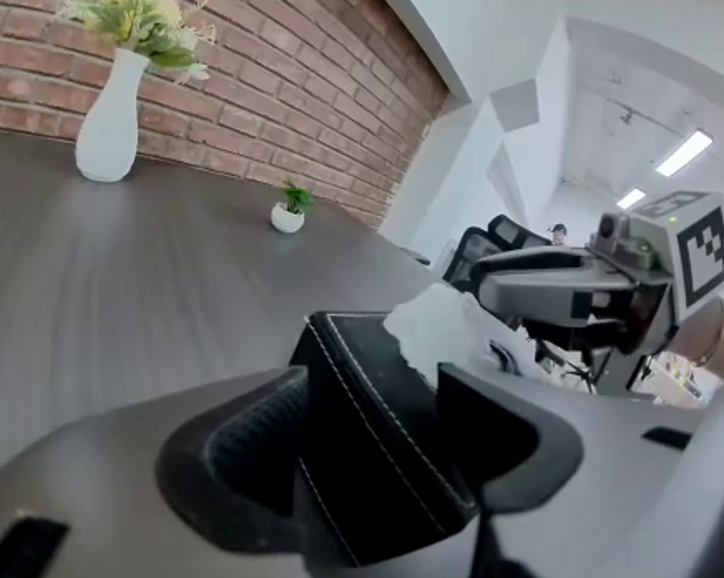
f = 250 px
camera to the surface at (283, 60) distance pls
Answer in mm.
468
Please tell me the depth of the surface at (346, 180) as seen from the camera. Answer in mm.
886
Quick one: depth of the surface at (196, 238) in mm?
305
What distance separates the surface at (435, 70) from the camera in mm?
775
